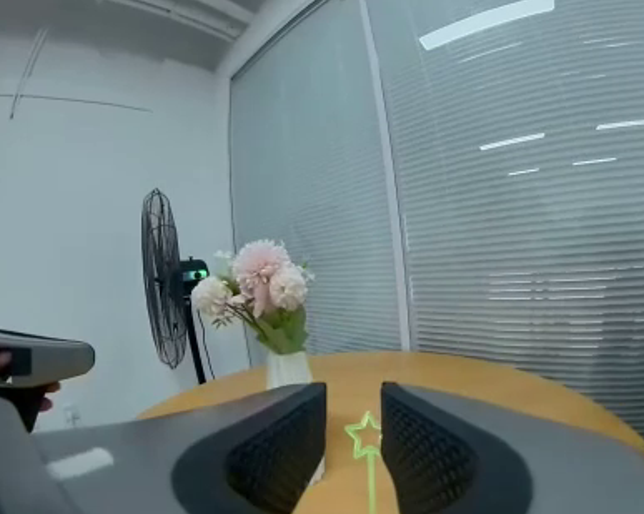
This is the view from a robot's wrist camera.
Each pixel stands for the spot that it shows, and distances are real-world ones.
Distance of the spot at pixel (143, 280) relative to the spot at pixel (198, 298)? Looks like 138.6 centimetres.
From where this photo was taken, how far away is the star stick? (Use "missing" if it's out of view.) Roughly 38.8 centimetres from the viewpoint.
